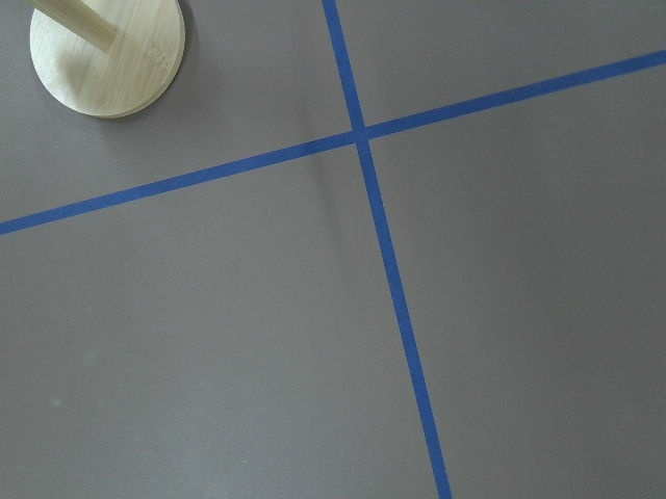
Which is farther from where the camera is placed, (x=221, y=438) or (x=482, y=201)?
(x=221, y=438)

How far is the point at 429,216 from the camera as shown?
37.2 cm

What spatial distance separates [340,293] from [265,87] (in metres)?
0.172

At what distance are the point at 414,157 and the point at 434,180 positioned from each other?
0.076ft

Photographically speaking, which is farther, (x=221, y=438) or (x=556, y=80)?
(x=221, y=438)

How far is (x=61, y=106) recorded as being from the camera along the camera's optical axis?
39.8 cm

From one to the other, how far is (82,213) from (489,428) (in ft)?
1.215

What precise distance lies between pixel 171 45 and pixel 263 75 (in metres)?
0.074

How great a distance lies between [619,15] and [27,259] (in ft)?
1.652

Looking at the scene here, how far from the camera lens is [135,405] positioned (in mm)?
404

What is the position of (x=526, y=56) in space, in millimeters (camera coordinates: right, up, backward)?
(143, 145, -359)

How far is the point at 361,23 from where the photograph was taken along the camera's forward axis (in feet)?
1.213

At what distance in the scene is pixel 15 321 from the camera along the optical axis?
1.351 feet

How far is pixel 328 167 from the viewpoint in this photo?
1.239ft

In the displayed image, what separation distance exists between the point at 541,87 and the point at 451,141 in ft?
0.250

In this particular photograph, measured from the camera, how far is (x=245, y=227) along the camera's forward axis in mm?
387

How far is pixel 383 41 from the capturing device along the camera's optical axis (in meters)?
0.369

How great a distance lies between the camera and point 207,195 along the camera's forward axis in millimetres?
389

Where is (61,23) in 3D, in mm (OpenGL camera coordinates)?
(-186, 157, -330)

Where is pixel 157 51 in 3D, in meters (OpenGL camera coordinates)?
(-0.136, 0.156, -0.375)

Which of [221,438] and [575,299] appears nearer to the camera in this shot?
[575,299]
